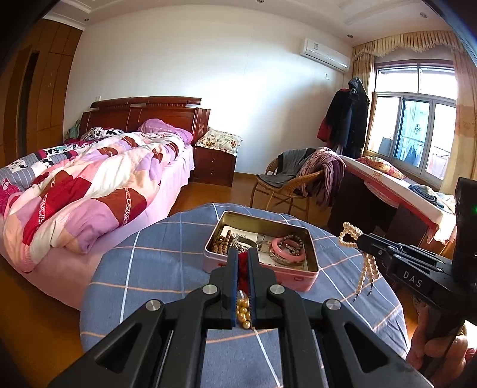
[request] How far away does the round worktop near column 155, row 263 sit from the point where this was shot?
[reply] 28.2 cm
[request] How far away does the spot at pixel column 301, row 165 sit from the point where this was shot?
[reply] 142.5 cm
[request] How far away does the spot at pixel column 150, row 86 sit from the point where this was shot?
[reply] 193.4 cm
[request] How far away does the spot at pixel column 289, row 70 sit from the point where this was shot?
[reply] 204.1 cm
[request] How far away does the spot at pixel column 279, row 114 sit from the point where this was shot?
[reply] 233.2 cm
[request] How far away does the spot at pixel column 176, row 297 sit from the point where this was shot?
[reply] 23.9 cm
